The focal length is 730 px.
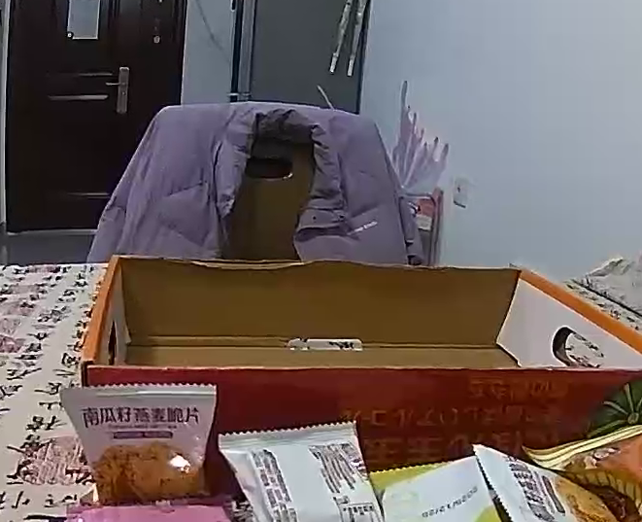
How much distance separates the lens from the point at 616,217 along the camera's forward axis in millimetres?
1390

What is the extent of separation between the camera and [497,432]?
35.3 centimetres

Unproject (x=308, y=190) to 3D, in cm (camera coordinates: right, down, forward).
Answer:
(-2.4, -13.5, 137.7)

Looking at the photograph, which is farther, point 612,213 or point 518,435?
point 612,213

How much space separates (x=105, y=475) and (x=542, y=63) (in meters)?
1.64

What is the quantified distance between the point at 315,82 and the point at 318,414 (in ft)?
9.94

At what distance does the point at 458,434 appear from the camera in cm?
34.9

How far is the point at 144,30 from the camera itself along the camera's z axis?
181.99 inches

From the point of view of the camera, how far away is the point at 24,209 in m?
4.62

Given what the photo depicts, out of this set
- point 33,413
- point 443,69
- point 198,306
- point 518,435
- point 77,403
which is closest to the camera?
point 77,403

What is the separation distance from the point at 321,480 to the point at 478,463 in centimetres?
6.4

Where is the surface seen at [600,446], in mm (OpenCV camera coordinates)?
(126, 79, 301)

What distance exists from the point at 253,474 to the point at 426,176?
2225 mm

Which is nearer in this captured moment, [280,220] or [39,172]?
[280,220]

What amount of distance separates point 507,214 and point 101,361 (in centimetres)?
163.9

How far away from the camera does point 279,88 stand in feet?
10.51

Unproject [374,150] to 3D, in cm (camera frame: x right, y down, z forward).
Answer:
(10.3, -21.8, 141.3)

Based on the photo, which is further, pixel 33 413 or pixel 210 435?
pixel 33 413

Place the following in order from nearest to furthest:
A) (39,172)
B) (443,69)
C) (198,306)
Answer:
(198,306), (443,69), (39,172)

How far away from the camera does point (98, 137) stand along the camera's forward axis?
4.68 metres

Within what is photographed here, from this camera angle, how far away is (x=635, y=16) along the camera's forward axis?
131.4cm

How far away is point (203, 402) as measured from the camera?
0.29 metres

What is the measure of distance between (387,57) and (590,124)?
1.54 meters
